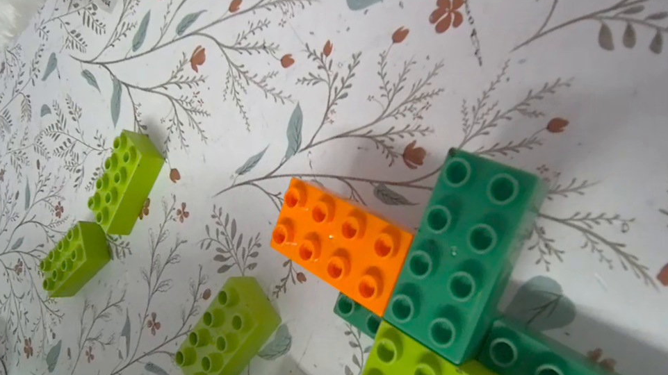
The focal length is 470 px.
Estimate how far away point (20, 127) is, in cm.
47.9
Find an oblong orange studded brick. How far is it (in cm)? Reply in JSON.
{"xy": [331, 236], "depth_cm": 19.3}
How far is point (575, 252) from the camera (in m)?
0.17
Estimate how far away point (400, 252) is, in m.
0.17
